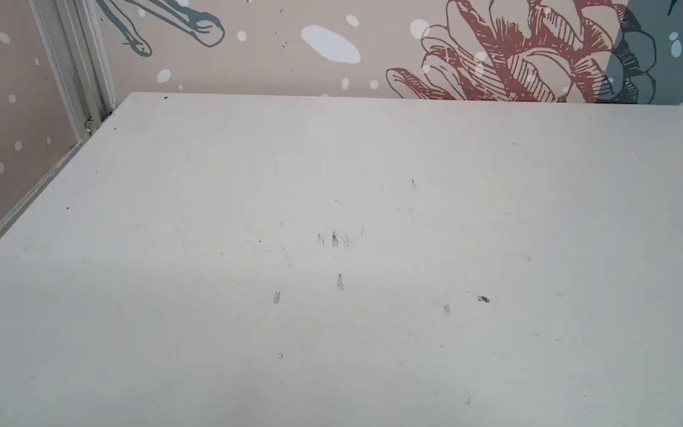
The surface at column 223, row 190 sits 0.335 meters from the camera.
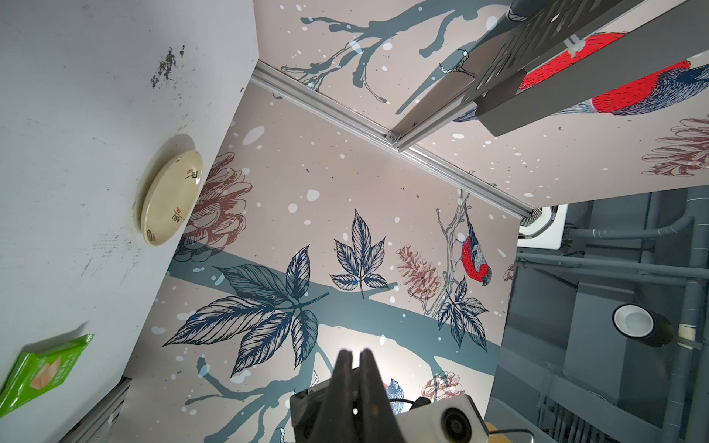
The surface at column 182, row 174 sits 0.406 meters from the camera.
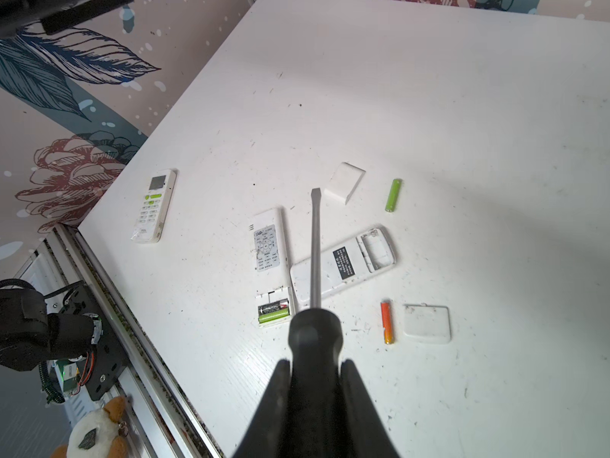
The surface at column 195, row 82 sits 0.615 meters from the camera.
